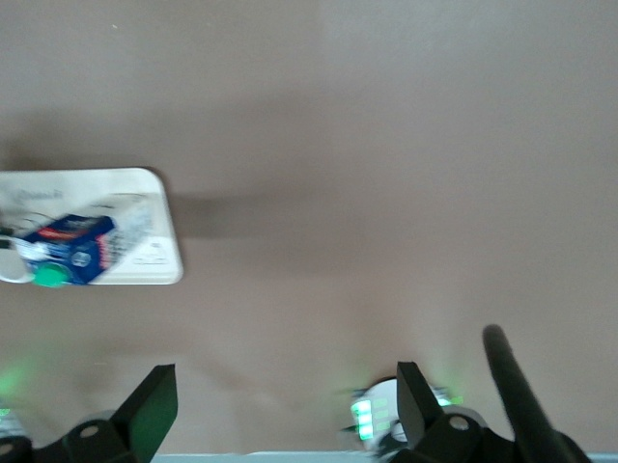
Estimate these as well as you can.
**Question:** Which is more close to camera, the spot at (63, 384) or the spot at (246, 34)?
**Answer:** spot at (246, 34)

**Question:** Is the spot at (322, 429) in excess of 600 millimeters from the lens? Yes or no?
**Answer:** yes

**Question:** Straight-line distance, the spot at (246, 34) to the spot at (554, 45), in millimetres? Number only.
**Answer:** 407

**Question:** Say the depth of the spot at (554, 45). I need it in millimetres. Number only.
**Answer:** 480

**Question:** What distance is the spot at (127, 201) from the camera at, in millimetres? Number only.
**Answer:** 596

**Question:** What distance separates the spot at (383, 392) from the camera, in millimetres? Number only.
**Answer:** 744

**Question:** How far is the spot at (512, 169) from where the picture was taken, in millimetres? Number only.
**Answer:** 554

